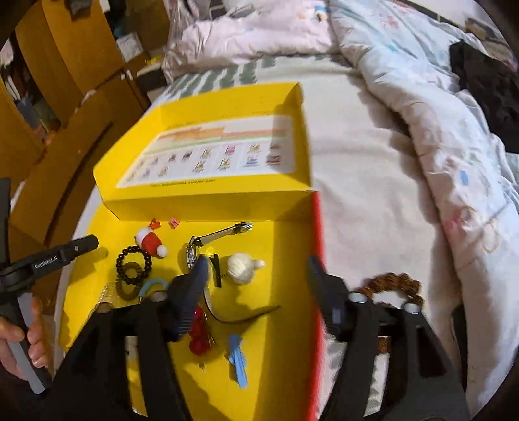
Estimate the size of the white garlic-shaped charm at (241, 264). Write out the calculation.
Real span ≈ 2.9 cm
Edge pixels: (231, 255), (253, 275)
Apparent span = √((253 - 231)² + (275 - 255)²) = 30 px
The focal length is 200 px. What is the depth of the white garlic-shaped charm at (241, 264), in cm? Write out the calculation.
Distance from the camera = focal length × real span / apparent span = 200 × 2.9 / 30 = 19.3 cm
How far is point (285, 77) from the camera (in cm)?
45.8
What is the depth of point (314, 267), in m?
0.099
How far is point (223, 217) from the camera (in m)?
0.249
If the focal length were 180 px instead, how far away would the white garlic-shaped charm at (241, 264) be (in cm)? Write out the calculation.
Distance from the camera = focal length × real span / apparent span = 180 × 2.9 / 30 = 17.4 cm
